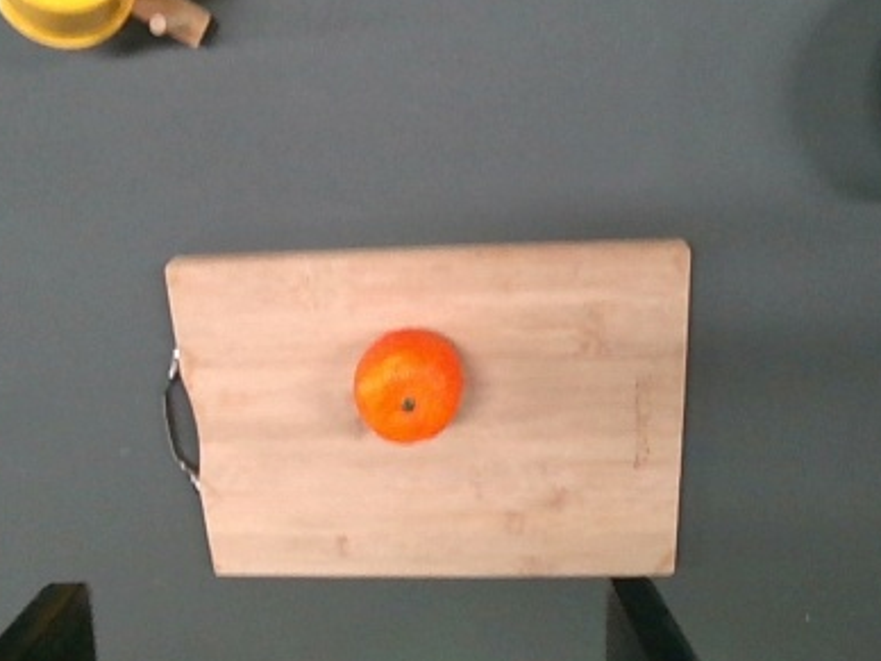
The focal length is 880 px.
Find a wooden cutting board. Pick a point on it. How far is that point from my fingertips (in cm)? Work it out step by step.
Where the fingertips would meet: pixel (353, 637), depth ≈ 16.4 cm
Wooden cutting board: pixel (550, 478), depth ≈ 59.3 cm
Ahead = object depth − fingertip depth = 59.3 − 16.4 = 42.9 cm
Right of the fingertips ≈ 10.6 cm
Down from the fingertips ≈ 5.4 cm
Distance = √(ahead² + right² + down²) = √(42.9² + 10.6² + 5.4²) = 44.5 cm
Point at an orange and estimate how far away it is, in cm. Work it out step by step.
Position in the image: (409, 373)
Edge pixels: (409, 328), (409, 441)
Apparent size = 441 − 328 = 113 px
Physical size ≈ 6.9 cm
Depth = focal length × physical size ÷ apparent size = 880 × 6.9 ÷ 113 = 53.7 cm
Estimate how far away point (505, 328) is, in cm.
56.0
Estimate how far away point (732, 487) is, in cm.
59.9
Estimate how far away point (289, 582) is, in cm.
65.3
